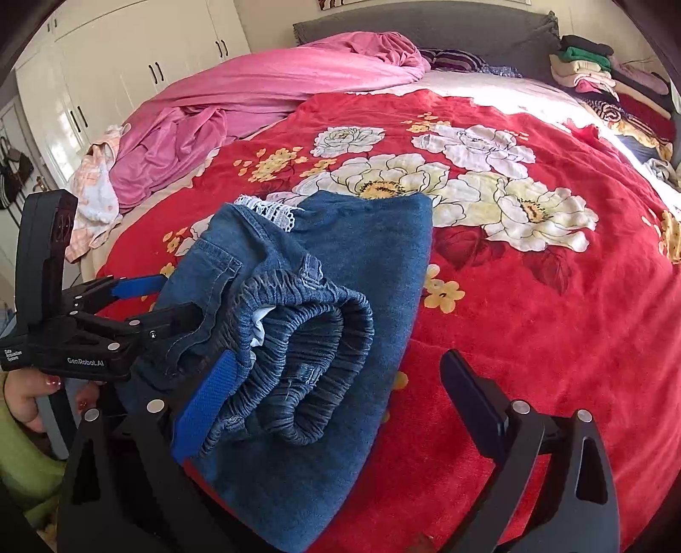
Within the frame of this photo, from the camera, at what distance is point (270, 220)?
0.19 metres

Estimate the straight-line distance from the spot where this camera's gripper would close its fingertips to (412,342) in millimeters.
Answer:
41

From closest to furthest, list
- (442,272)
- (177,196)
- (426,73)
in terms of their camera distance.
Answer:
(442,272) → (177,196) → (426,73)

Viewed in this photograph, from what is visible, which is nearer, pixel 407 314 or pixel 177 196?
pixel 407 314

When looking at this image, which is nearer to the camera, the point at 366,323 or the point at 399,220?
the point at 366,323

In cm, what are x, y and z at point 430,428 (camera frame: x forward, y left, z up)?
(10.7, -4.5, -7.3)

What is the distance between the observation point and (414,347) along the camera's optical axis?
0.446ft

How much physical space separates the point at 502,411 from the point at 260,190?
322 mm

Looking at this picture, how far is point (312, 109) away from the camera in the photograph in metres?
0.58

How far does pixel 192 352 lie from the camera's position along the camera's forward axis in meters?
0.14

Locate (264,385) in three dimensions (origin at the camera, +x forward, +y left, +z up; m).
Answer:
(0.108, 0.033, -0.048)

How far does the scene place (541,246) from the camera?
0.15m

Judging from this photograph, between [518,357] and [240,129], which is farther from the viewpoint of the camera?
[240,129]

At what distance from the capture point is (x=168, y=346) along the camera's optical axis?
0.461ft

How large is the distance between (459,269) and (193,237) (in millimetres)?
271

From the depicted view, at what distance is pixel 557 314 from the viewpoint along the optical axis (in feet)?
0.39

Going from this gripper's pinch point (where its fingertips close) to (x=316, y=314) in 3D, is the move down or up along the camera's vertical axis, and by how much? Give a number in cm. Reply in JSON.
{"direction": "up", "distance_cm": 2.1}

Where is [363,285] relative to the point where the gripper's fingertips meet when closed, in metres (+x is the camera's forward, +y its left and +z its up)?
(0.021, -0.014, 0.033)

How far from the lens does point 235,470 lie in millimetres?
106

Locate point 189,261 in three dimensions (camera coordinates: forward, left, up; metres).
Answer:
(0.174, 0.112, 0.014)

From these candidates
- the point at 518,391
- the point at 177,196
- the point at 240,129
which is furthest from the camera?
the point at 240,129

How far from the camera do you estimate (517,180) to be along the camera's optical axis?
22.0 centimetres

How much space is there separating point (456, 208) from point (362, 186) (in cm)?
9.5

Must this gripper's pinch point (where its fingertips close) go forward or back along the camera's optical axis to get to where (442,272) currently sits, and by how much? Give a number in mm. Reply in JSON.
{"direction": "forward", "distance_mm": 28}

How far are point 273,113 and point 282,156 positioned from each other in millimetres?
436

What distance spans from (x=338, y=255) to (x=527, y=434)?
142mm
